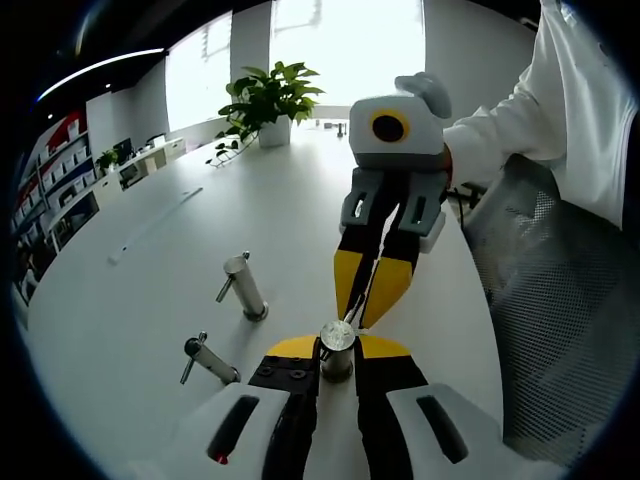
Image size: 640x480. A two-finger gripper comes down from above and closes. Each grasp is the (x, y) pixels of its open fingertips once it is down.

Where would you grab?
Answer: [[179, 372], [250, 363]]

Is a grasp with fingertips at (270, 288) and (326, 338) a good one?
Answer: No

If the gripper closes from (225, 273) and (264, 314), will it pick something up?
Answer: Yes

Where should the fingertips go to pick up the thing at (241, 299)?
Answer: [[207, 302], [282, 280]]

